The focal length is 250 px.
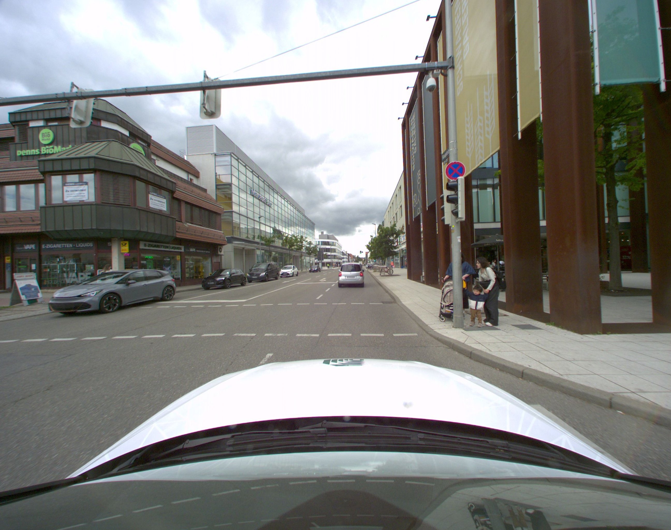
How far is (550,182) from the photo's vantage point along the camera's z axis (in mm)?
5258

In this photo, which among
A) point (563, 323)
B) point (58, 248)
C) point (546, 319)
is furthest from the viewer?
point (58, 248)

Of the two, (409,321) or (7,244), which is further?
(7,244)

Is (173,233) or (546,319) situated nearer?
(546,319)

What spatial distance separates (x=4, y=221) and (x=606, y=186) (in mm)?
30788

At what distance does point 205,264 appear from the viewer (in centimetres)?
2397

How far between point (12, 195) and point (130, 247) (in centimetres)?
787

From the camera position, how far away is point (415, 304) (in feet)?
27.7

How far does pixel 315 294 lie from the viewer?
1215 centimetres

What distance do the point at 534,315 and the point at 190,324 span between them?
28.7 ft

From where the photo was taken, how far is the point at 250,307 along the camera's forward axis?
9218 mm

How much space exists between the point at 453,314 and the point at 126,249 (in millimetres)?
18136

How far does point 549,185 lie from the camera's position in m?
5.30

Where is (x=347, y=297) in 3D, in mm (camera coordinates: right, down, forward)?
(319, 1448, 10838)

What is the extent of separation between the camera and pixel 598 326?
4650mm

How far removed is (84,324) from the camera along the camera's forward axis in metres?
7.16

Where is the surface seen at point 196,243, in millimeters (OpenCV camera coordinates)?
(-12561, -1761, 21986)

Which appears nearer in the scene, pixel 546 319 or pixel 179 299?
pixel 546 319

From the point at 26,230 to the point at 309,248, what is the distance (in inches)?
2014

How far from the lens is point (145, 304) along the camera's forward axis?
35.3 feet

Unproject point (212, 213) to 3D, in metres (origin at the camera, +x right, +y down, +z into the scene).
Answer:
(-12.99, -5.00, 25.47)

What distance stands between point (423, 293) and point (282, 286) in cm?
1028

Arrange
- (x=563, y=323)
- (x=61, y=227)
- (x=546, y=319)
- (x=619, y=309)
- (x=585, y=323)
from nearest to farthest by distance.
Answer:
(x=585, y=323) < (x=563, y=323) < (x=546, y=319) < (x=619, y=309) < (x=61, y=227)
